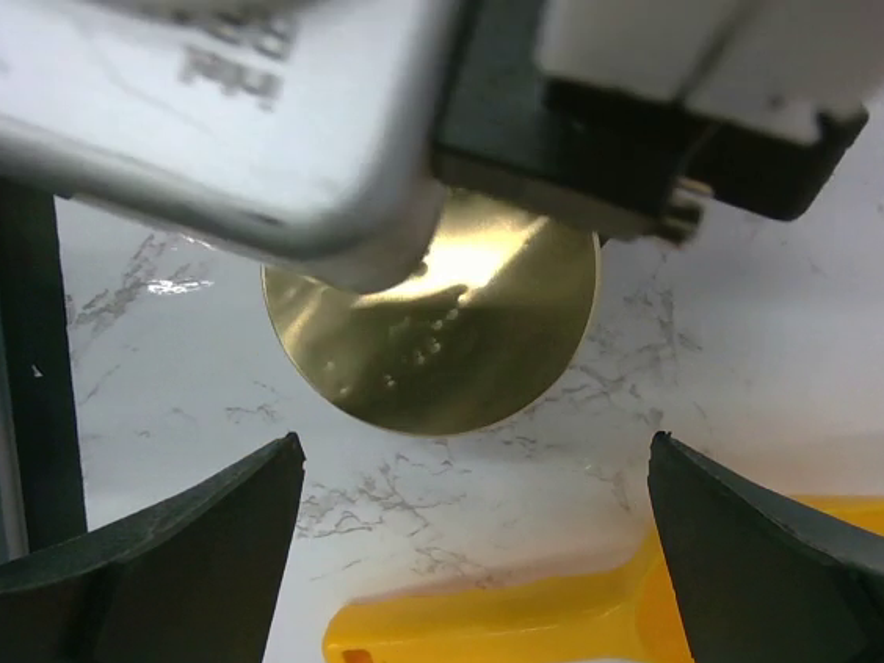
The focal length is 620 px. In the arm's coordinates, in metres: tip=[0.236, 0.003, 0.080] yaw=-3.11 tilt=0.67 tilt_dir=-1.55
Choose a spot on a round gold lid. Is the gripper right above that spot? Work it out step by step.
Round gold lid: at (444, 353)
Where the gripper would land: (474, 395)
Error right in the picture ≈ -0.007 m
Error up in the picture ≈ 0.025 m
Picture right, in the arm's axes = (cos(yaw), sin(yaw)) = (cos(-3.11), sin(-3.11)) = (-1.000, -0.032)
Picture up, in the arm's axes = (-sin(yaw), cos(yaw)) = (0.032, -1.000)
Move = error right × picture right + error up × picture up = -0.007 × (-1.000, -0.032) + 0.025 × (0.032, -1.000) = (0.008, -0.025) m
Target = tip + move = (0.236, 0.003) + (0.008, -0.025) = (0.244, -0.022) m
Length of the move = √(0.008² + (-0.025)²) = 0.026 m
Lined up (within 0.02 m)? 0.026 ≥ 0.02, so no
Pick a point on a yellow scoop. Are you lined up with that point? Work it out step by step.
Yellow scoop: at (618, 612)
Where the gripper would land: (474, 395)
Error right in the picture ≈ 0.045 m
Error up in the picture ≈ -0.061 m
Picture right, in the arm's axes = (cos(yaw), sin(yaw)) = (cos(-3.11), sin(-3.11)) = (-1.000, -0.032)
Picture up, in the arm's axes = (-sin(yaw), cos(yaw)) = (0.032, -1.000)
Move = error right × picture right + error up × picture up = 0.045 × (-1.000, -0.032) + (-0.061) × (0.032, -1.000) = (-0.047, 0.060) m
Target = tip + move = (0.236, 0.003) + (-0.047, 0.060) = (0.189, 0.063) m
Length of the move = √((-0.047)² + 0.060²) = 0.076 m
Lined up (within 0.02 m)? 0.076 ≥ 0.02, so no
